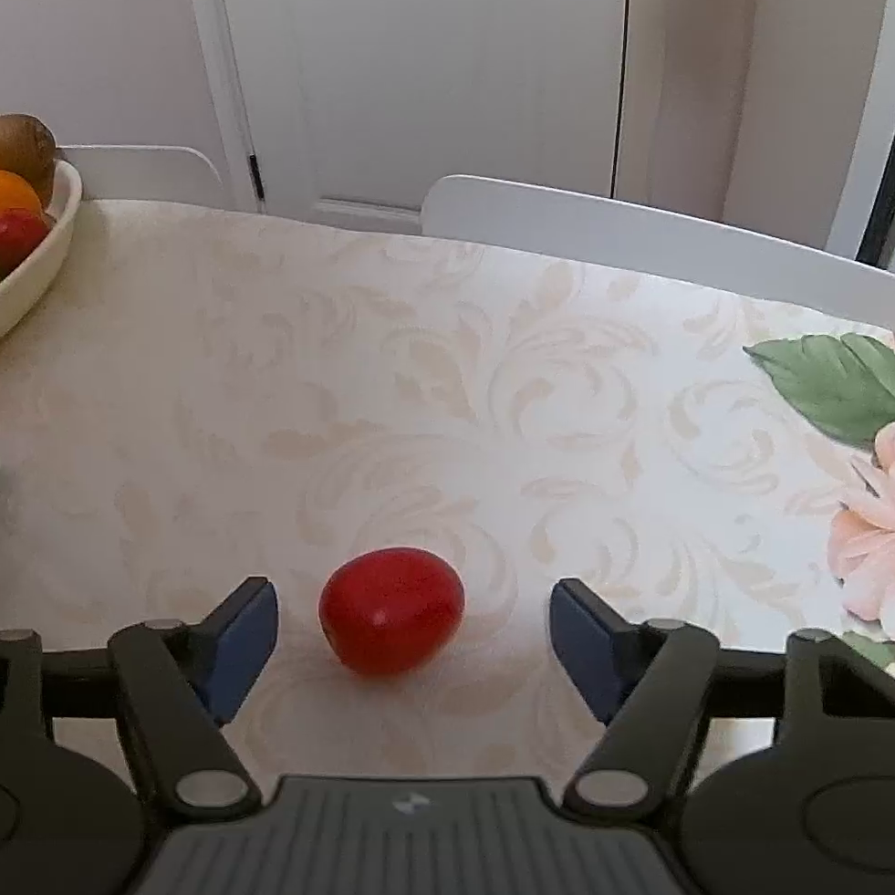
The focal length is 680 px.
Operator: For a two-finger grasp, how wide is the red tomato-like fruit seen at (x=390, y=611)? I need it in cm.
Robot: 3.5 cm
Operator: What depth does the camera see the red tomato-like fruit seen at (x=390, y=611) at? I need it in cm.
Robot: 15.2 cm
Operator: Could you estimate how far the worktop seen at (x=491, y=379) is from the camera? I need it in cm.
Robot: 22.9 cm
